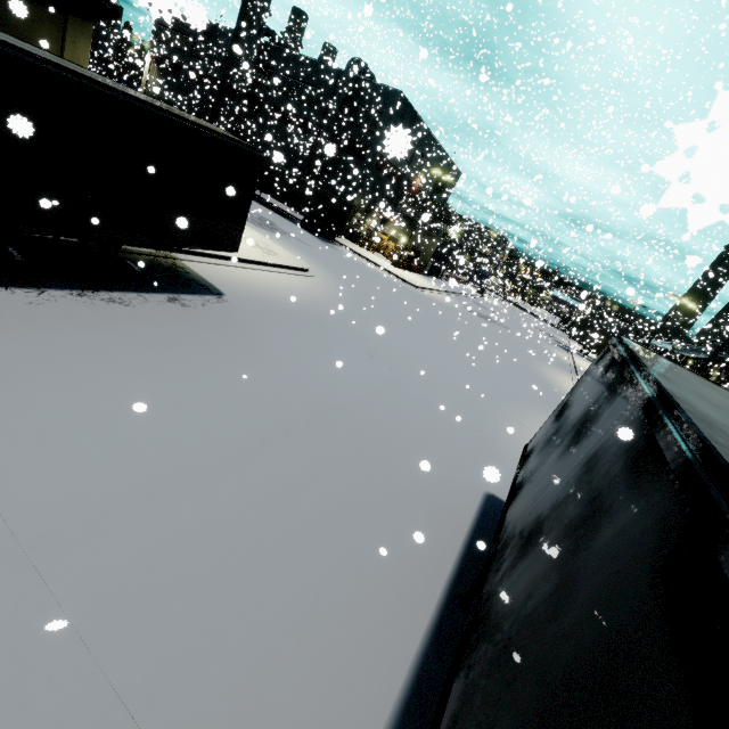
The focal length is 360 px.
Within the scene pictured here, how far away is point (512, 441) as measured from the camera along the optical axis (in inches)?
460

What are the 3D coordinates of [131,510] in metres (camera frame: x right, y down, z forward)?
(-2.76, 1.73, 4.31)

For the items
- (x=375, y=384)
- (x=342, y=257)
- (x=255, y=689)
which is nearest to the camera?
(x=255, y=689)

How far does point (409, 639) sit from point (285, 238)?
980 inches

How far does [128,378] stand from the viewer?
20.4 ft

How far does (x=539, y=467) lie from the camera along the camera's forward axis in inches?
207

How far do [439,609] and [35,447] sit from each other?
561cm

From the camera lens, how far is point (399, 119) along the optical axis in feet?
125

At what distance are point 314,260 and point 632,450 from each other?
22.4 m

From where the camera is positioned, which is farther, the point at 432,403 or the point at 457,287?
the point at 457,287

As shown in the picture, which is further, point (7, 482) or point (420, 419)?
point (420, 419)

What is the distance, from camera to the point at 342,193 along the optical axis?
133 ft

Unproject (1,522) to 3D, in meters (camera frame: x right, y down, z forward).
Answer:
(-3.62, 1.57, 3.64)

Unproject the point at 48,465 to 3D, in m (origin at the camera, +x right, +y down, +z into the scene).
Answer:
(-3.76, 1.20, 4.34)

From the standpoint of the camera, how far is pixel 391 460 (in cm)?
767

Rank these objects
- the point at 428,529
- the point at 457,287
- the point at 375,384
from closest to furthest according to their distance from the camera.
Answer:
the point at 428,529
the point at 375,384
the point at 457,287

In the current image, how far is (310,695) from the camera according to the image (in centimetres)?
355

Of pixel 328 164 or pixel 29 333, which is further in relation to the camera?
pixel 328 164

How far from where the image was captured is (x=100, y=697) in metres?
2.92

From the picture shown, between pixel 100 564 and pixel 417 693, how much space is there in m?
3.63

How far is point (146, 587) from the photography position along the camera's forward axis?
3.71 m

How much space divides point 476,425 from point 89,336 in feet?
33.3

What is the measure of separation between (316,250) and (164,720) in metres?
26.7
